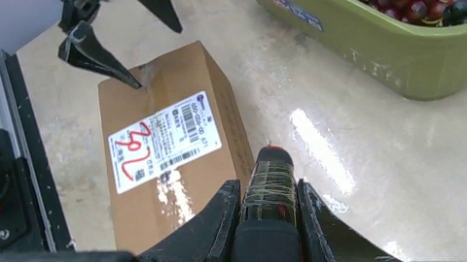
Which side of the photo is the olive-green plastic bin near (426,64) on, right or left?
right
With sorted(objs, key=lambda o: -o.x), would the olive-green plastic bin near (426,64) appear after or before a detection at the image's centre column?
before
